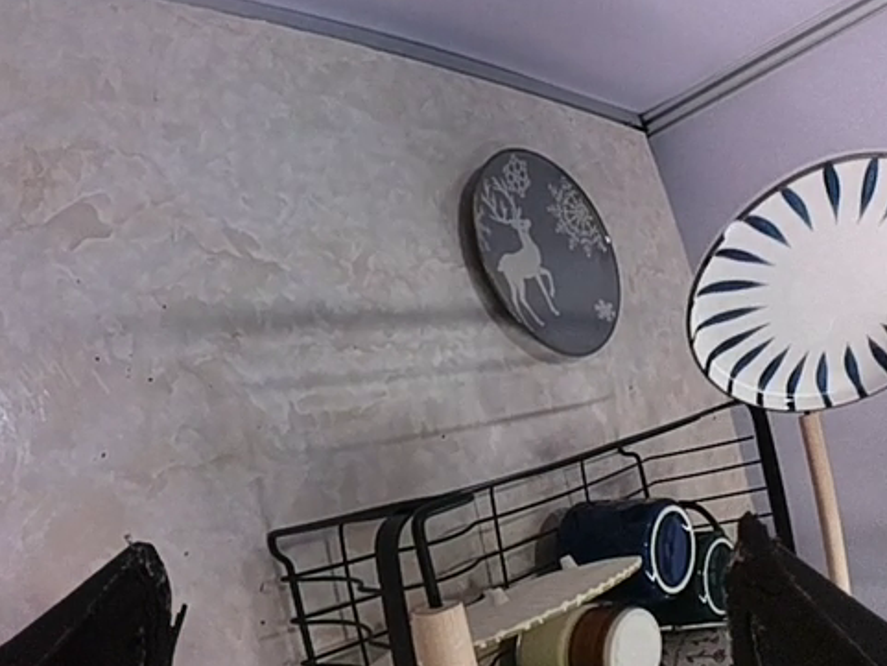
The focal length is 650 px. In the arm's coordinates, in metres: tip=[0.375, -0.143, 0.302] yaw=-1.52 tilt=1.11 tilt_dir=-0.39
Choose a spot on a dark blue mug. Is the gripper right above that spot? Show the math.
Dark blue mug: at (650, 528)
Going straight down, the gripper lands at: (92, 555)
Gap right in the picture ≈ 0.353 m
Gap up in the picture ≈ 0.024 m
Picture right, in the arm's axes = (cos(yaw), sin(yaw)) = (cos(-1.52), sin(-1.52)) = (0.051, -0.999)
Picture up, in the arm's axes = (-sin(yaw), cos(yaw)) = (0.999, 0.051)
Move = gap right * picture right + gap up * picture up = 0.353 * (0.051, -0.999) + 0.024 * (0.999, 0.051) = (0.042, -0.351) m
Goal = tip + move = (0.375, -0.143) + (0.042, -0.351) = (0.417, -0.494) m
Distance to move = sqrt(0.042^2 + (-0.351)^2) = 0.354 m
Lined up (within 0.02 m)? 0.354 >= 0.02, so no
